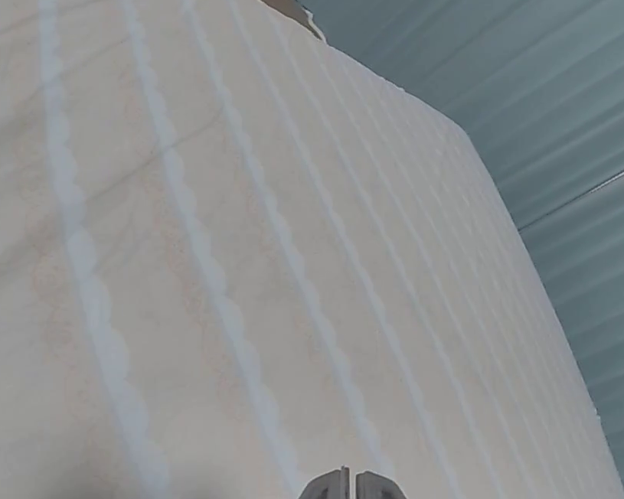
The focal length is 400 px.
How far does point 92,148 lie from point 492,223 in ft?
2.620

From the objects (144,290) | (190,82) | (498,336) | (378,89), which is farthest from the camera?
(378,89)

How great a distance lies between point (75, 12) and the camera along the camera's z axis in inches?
10.44

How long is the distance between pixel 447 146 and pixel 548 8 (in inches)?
34.34

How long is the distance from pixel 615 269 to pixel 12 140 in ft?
4.738

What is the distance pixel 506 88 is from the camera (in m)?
1.274

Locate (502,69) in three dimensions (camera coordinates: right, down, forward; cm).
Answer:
(67.6, -66.8, 127.9)

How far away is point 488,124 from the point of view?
4.359 feet

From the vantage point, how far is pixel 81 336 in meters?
0.176

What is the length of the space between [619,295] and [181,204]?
4.438ft

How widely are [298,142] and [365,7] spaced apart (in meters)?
1.612

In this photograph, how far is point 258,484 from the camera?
0.196 meters

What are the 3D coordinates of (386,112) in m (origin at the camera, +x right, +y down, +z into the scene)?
(0.123, -0.234, 0.652)

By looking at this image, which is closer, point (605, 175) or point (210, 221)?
point (210, 221)

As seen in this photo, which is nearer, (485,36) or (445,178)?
(445,178)

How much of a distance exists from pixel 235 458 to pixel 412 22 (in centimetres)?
174.0

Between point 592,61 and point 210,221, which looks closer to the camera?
point 210,221

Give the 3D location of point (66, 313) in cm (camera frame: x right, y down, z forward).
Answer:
(-11.9, 2.9, 17.6)

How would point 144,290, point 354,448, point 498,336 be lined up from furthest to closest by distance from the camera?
point 498,336, point 354,448, point 144,290

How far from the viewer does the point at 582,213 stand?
44.51 inches

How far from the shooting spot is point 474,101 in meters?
1.357

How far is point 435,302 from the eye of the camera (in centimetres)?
44.1

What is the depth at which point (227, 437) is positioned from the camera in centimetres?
20.0
